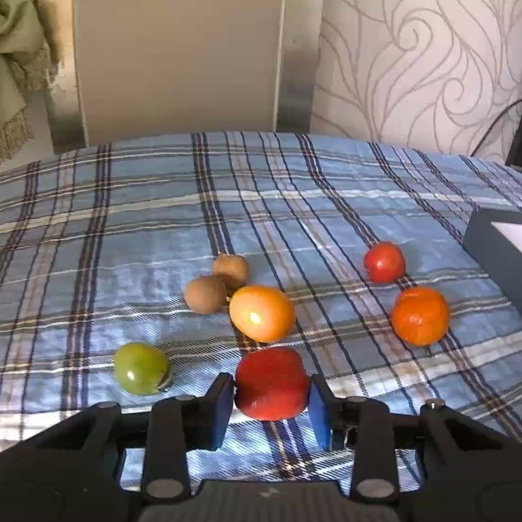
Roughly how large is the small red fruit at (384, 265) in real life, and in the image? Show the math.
Real size ≈ 3.1 cm
Opposite edges: (382, 241), (386, 284)
Size in pixels = √((386 − 382)² + (284 − 241)²) = 43 px
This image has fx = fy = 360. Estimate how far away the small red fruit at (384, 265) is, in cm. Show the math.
Depth = focal length × real size / size in pixels = 360 × 3.1 / 43 = 26.0 cm
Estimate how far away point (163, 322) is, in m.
0.214
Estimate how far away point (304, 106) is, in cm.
47.3
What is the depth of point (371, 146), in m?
0.438
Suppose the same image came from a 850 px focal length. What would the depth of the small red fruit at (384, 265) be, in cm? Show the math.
Depth = focal length × real size / size in pixels = 850 × 3.1 / 43 = 61.3 cm
